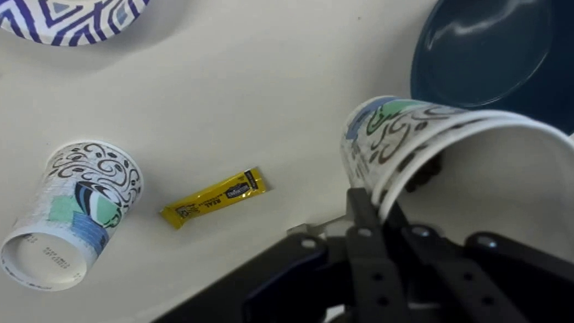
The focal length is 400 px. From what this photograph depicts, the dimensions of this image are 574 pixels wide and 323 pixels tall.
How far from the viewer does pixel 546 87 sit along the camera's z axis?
36.5cm

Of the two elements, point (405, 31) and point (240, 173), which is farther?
point (240, 173)

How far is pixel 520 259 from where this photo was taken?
0.109 meters

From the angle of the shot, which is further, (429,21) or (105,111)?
(105,111)

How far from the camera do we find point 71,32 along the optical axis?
0.962 feet

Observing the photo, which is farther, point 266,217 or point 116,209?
point 266,217

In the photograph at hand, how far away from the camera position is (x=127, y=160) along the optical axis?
1.256 ft

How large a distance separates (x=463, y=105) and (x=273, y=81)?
0.184 m

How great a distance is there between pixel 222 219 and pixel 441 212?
10.54 inches

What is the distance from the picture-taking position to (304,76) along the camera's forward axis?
0.361 meters

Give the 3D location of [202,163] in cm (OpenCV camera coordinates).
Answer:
(-8.2, 0.2, 39.8)

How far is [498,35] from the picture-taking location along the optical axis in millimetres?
353

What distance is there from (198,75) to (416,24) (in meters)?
0.193

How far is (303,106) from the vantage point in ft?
1.233

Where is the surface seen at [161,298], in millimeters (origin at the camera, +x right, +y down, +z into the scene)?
(-152, 166, 490)

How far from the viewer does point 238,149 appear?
394mm

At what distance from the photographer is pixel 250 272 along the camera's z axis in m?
0.107

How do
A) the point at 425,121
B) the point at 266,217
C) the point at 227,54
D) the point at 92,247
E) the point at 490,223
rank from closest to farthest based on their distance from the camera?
the point at 425,121
the point at 490,223
the point at 92,247
the point at 227,54
the point at 266,217

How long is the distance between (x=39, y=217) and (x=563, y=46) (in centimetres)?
44.9

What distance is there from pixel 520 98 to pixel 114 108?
14.77 inches

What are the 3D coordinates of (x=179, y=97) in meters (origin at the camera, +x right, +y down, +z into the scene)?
(-0.096, -0.057, 0.362)

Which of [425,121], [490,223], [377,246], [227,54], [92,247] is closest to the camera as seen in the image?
[377,246]

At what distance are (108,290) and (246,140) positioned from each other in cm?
25.5
